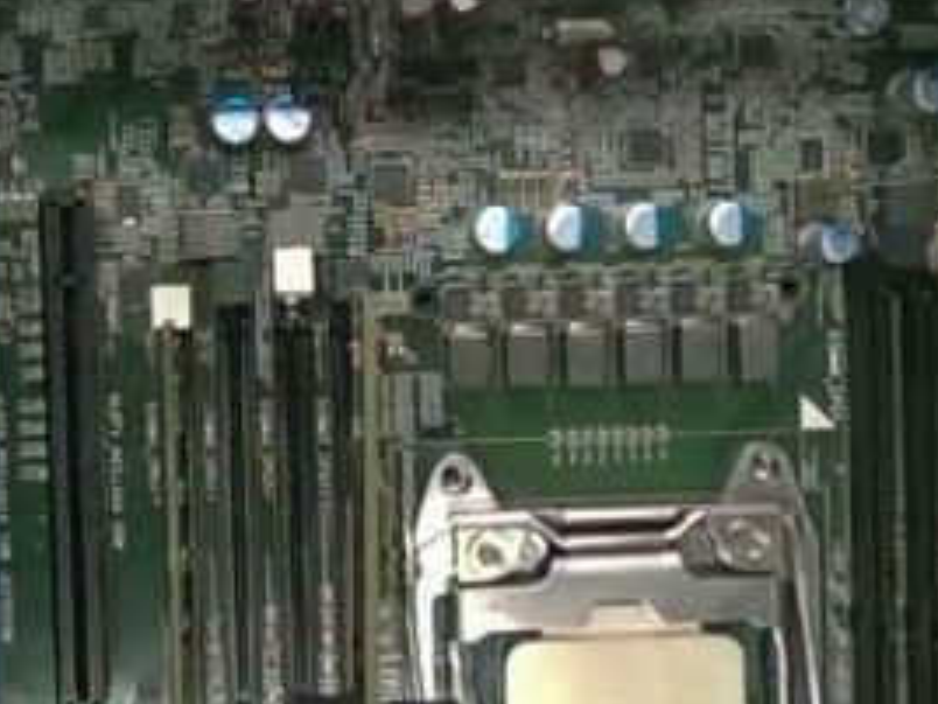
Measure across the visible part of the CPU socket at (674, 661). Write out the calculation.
True size ≈ 7.2 cm
Edges: (420, 679), (818, 651)
Apparent size = √((818 - 420)² + (679 - 651)²) = 399 px
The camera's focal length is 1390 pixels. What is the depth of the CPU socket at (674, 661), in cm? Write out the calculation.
Distance from the camera = focal length · true size / apparent size = 1390 · 7.2 / 399 = 25.1 cm
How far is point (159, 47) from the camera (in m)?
0.248
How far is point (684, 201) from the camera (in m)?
0.251
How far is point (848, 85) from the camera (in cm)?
25.1
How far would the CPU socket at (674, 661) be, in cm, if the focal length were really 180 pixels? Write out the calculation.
Distance from the camera = focal length · true size / apparent size = 180 · 7.2 / 399 = 3.2 cm
